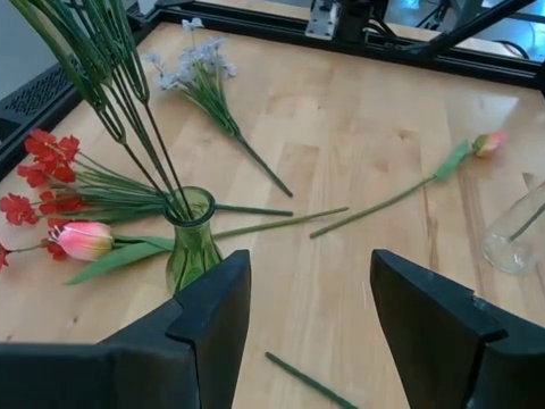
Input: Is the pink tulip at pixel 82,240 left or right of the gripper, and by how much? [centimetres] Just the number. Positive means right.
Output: -18.9
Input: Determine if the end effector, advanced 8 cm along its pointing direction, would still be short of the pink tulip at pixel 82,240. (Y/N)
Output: Y
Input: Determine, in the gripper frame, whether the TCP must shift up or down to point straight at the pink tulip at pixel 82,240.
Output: down
